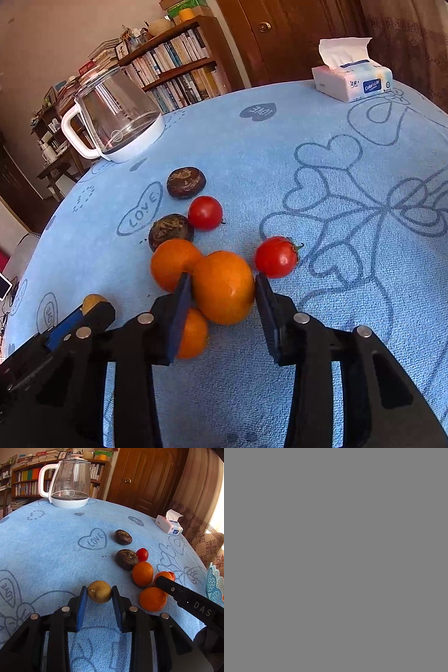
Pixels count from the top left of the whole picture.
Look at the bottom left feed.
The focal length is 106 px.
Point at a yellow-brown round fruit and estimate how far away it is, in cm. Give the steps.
Location: (99, 591)
Edges: (99, 580), (99, 604)
Size in the image = 604 - 580 = 24 px
Actual size ~ 2.6 cm
Depth = focal length * actual size / size in the image = 106 * 2.6 / 24 = 11.5 cm
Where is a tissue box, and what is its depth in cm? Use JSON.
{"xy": [168, 525], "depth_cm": 35.1}
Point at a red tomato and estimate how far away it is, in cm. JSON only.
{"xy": [142, 554], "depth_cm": 18.9}
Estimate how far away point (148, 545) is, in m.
0.259
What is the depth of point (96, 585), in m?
0.112
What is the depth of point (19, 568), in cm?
13.0
